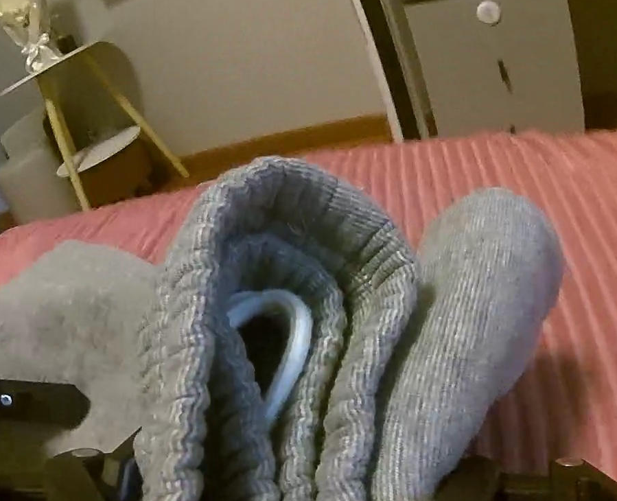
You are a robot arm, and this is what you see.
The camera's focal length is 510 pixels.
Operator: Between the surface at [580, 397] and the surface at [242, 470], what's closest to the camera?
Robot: The surface at [242, 470].
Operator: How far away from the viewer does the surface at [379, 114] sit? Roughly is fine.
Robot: ~179 centimetres.
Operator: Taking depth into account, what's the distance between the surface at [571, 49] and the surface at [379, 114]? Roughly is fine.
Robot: ~82 centimetres.
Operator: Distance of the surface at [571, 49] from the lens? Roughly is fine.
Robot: ~106 centimetres.
